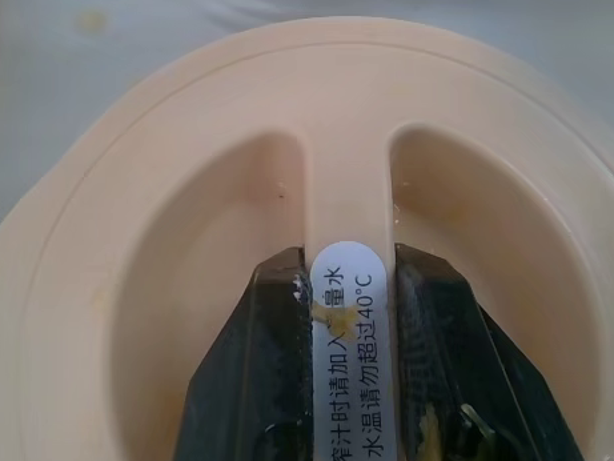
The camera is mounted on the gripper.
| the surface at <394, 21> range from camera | 12.7 cm |
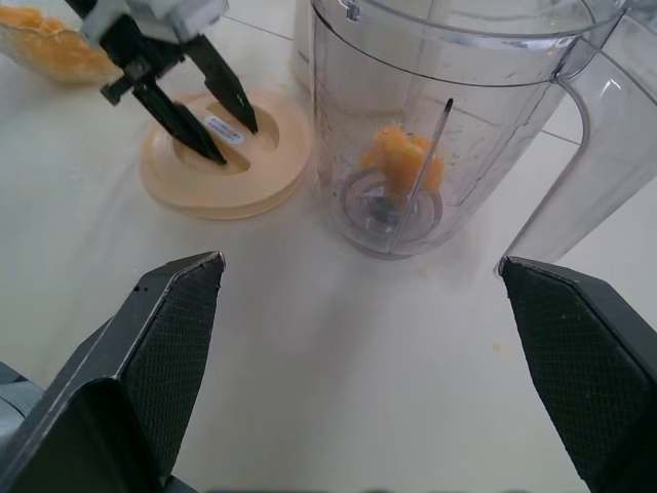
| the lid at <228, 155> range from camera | 30.3 cm |
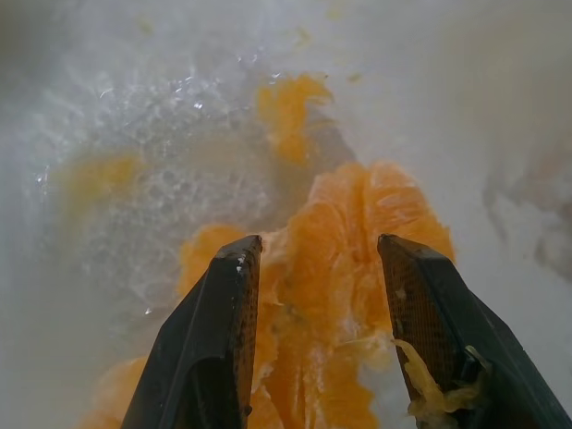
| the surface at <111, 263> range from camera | 14.2 cm |
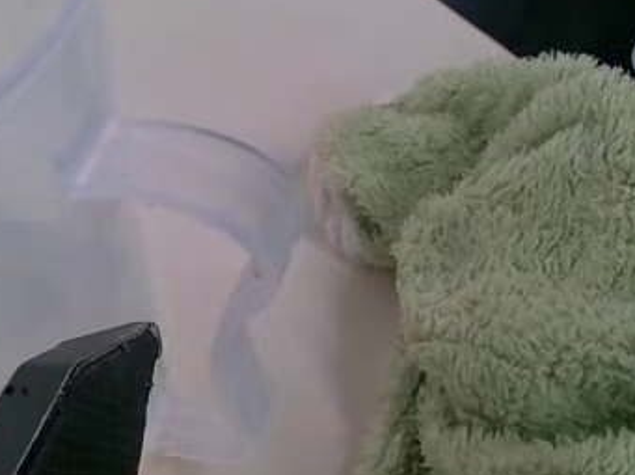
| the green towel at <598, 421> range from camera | 12.2 cm |
